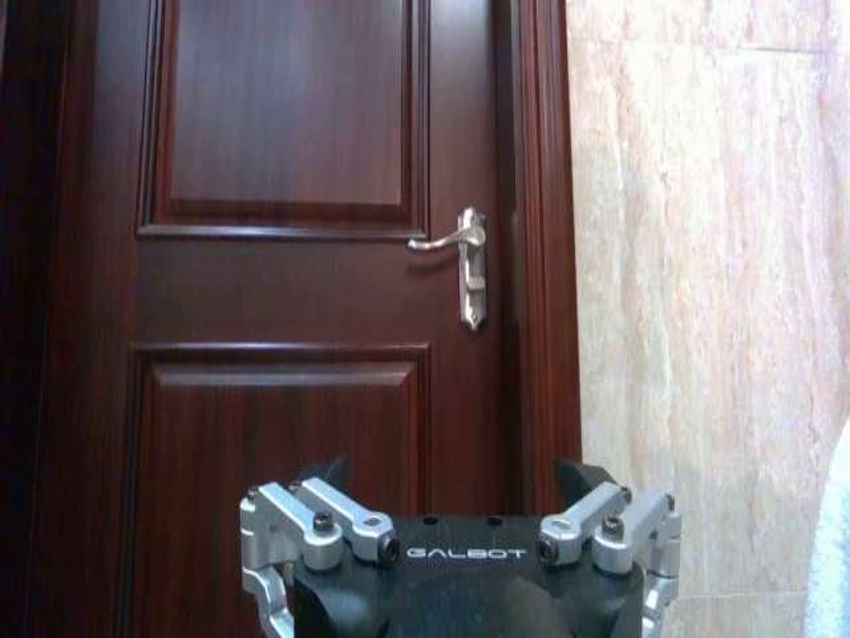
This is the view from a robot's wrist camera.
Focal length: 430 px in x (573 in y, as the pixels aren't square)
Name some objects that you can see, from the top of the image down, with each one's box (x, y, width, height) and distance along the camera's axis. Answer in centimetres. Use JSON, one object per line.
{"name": "brown wooden door", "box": [29, 0, 485, 637], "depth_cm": 66.8}
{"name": "silver door handle", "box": [408, 207, 79, 124], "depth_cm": 68.5}

